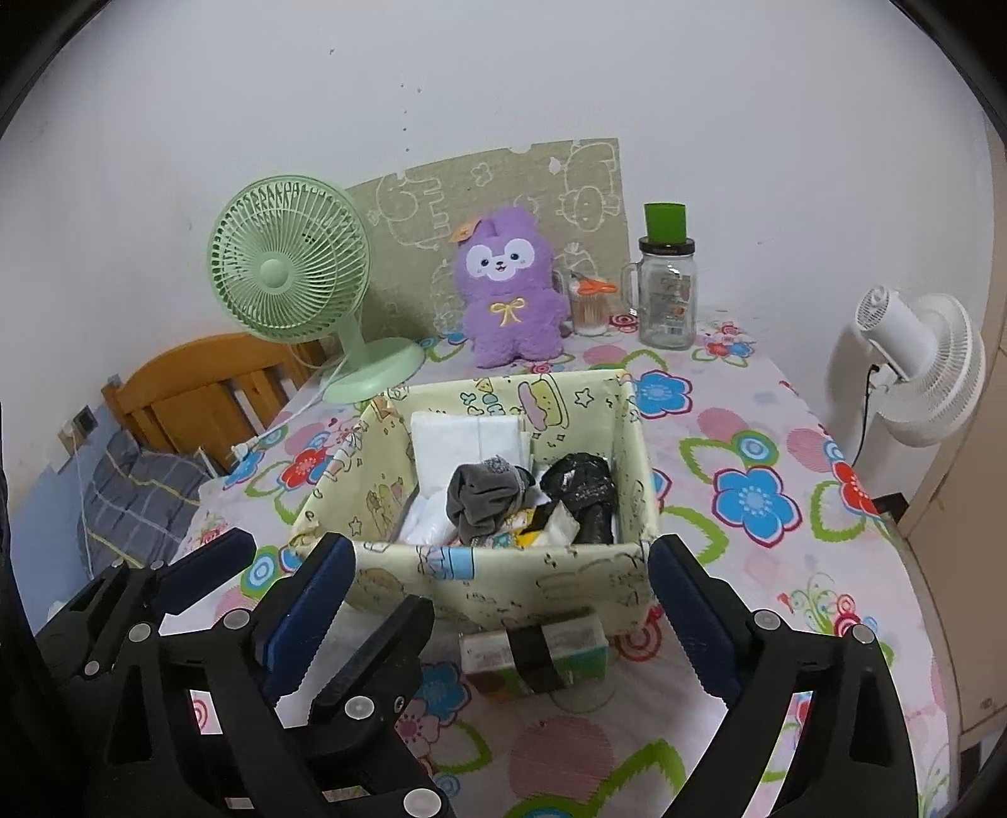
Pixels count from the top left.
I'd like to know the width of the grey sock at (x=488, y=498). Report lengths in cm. ~5.6 cm
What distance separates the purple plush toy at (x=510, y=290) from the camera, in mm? ~470 mm
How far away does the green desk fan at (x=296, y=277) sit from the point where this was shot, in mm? ~369 mm
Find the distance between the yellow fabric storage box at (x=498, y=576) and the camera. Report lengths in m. ~0.168 m
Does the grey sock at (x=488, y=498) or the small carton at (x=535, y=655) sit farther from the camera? The grey sock
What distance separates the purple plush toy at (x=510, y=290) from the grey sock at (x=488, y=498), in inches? ~12.8 in
